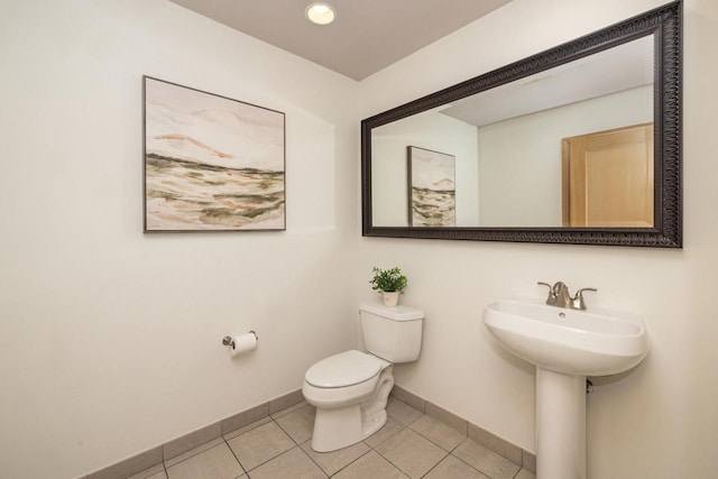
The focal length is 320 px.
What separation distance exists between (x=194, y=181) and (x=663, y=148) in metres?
2.05

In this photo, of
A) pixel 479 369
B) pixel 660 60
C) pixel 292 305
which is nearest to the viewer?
pixel 660 60

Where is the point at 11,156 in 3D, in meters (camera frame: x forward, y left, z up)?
(1.26, 1.38, 0.33)

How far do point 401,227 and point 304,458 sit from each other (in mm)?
1429

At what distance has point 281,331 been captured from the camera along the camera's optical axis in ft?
6.75

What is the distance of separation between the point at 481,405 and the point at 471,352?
11.2 inches

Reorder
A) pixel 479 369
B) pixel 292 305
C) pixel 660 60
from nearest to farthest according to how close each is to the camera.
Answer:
1. pixel 660 60
2. pixel 479 369
3. pixel 292 305

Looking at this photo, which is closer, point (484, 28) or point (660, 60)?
point (660, 60)

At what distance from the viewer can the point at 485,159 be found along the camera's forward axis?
1715mm

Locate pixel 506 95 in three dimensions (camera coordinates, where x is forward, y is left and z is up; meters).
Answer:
(1.61, -0.75, 0.73)

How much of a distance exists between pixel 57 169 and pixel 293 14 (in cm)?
135

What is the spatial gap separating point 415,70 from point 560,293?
1.57 meters

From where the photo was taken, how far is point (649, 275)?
1.23 m

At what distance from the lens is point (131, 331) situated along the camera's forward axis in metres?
1.54

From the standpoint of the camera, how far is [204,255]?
1742 mm

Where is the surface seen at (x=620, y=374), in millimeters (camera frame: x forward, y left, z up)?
(1306, -1077, -554)

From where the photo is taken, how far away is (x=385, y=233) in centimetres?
223

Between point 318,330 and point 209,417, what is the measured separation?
81 cm

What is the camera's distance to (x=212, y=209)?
1.74 meters

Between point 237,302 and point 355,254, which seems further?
point 355,254

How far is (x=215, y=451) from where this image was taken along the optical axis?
1.69m

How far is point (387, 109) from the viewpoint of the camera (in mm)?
2238

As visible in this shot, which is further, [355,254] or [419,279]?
[355,254]
